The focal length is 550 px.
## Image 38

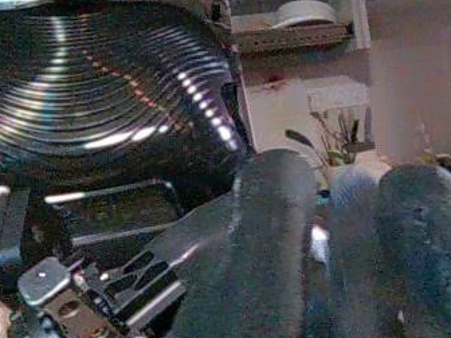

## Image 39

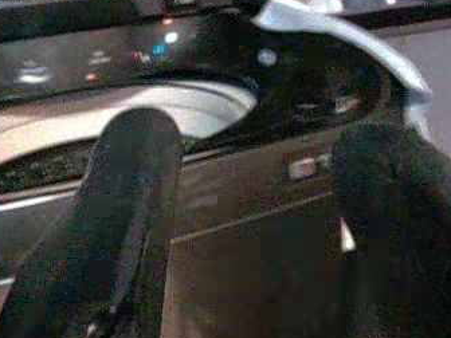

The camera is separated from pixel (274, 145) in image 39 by 38 cm.
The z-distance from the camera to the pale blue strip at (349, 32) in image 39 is 46 cm.
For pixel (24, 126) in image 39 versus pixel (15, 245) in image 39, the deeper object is pixel (24, 126) in image 39.
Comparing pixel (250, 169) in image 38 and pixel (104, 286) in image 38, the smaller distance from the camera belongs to pixel (250, 169) in image 38.
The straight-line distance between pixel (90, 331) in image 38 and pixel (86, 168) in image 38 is 55 cm.
